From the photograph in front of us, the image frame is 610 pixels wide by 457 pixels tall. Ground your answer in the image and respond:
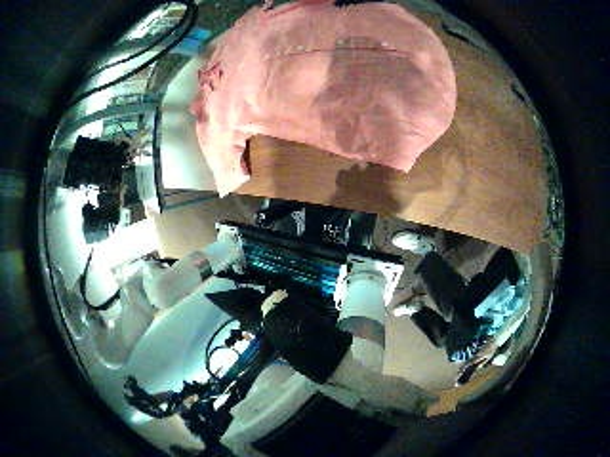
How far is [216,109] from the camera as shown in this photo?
0.266 metres

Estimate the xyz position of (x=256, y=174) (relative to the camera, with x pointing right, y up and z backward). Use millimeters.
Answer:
(-95, 110, -296)

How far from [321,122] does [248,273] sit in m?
0.521

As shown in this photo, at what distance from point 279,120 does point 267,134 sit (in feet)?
0.105

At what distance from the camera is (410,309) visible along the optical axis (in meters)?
0.845

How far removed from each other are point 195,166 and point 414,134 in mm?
567

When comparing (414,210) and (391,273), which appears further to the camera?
(391,273)

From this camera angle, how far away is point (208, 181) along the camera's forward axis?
0.379 meters

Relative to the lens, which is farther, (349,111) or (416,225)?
(416,225)

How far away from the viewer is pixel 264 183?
29.5cm

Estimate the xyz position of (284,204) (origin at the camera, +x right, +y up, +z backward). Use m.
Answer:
(-0.066, 0.089, -0.631)

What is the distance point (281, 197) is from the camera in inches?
11.30

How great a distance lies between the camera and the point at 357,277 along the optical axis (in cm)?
30.6

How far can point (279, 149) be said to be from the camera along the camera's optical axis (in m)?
0.255

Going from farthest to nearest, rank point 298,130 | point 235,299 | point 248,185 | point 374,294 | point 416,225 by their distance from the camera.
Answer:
point 416,225 > point 235,299 > point 248,185 > point 374,294 > point 298,130

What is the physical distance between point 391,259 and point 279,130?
0.347 meters

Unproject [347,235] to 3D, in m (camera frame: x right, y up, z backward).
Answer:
(0.245, -0.053, -0.715)

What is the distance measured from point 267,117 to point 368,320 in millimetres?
402

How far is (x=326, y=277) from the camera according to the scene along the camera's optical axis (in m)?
0.367

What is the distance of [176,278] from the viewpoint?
289 mm

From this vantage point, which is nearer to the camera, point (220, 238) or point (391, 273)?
point (391, 273)

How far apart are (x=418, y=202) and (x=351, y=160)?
0.409 feet

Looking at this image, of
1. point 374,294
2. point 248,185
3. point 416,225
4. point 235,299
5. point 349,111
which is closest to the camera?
point 349,111
